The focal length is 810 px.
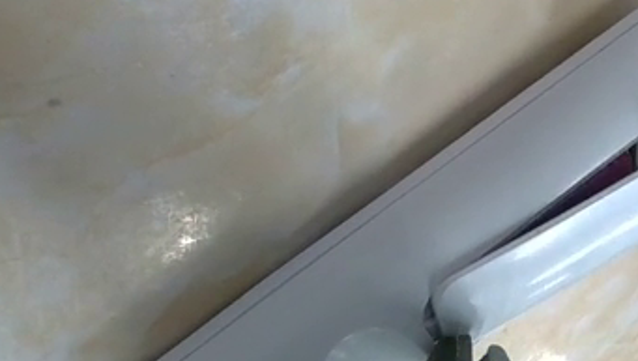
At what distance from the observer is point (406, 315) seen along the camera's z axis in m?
0.140

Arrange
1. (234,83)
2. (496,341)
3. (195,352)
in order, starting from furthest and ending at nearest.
(496,341) → (195,352) → (234,83)

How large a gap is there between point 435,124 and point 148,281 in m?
0.054

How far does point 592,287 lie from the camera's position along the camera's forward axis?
22.8cm

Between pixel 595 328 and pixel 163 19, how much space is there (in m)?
0.197

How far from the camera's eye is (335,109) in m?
0.126

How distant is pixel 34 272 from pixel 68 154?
1.9 centimetres

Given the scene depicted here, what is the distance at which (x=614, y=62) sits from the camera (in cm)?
14.4

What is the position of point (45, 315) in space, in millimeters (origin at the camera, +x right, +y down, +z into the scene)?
(-38, 19, 120)

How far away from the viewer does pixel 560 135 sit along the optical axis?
14.2 centimetres

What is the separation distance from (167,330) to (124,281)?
16 millimetres

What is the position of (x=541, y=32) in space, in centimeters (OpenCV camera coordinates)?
(3.9, -2.6, 14.1)

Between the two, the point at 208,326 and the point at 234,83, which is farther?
the point at 208,326

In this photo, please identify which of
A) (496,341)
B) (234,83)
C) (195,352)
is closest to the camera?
(234,83)

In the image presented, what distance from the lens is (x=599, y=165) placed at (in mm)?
146

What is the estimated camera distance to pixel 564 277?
0.146 metres

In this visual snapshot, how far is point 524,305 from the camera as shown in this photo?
146mm

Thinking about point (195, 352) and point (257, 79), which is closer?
point (257, 79)

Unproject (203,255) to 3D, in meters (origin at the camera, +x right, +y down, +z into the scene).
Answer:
(-0.017, 0.012, 0.130)

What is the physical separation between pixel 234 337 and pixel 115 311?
0.76 inches

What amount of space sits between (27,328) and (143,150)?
0.031m

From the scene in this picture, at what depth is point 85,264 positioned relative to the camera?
118 millimetres
